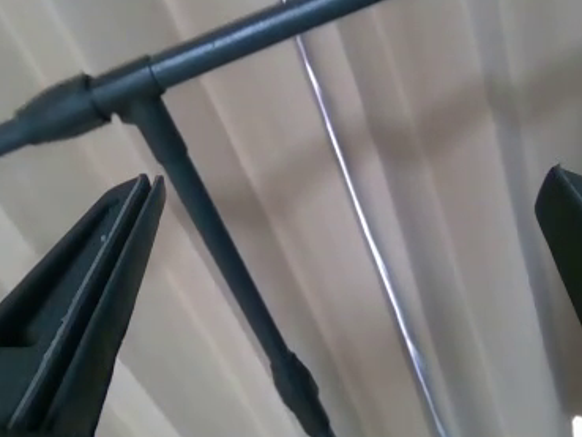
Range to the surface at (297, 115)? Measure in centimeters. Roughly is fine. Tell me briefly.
It's roughly 56 centimetres from the lens.
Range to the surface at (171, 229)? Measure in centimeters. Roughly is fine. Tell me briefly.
It's roughly 62 centimetres from the lens.
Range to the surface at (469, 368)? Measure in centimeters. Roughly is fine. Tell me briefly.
It's roughly 79 centimetres from the lens.
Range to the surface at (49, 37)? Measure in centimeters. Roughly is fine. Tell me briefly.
It's roughly 49 centimetres from the lens.
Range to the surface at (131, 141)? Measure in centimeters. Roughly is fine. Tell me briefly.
It's roughly 56 centimetres from the lens.
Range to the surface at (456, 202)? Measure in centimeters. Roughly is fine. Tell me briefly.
It's roughly 65 centimetres from the lens.
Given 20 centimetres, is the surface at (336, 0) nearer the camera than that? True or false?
False.
